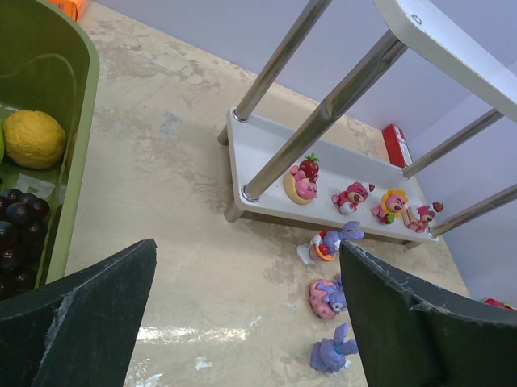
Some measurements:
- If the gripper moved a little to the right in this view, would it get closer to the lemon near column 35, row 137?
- no
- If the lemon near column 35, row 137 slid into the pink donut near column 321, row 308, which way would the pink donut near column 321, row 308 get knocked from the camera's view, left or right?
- right
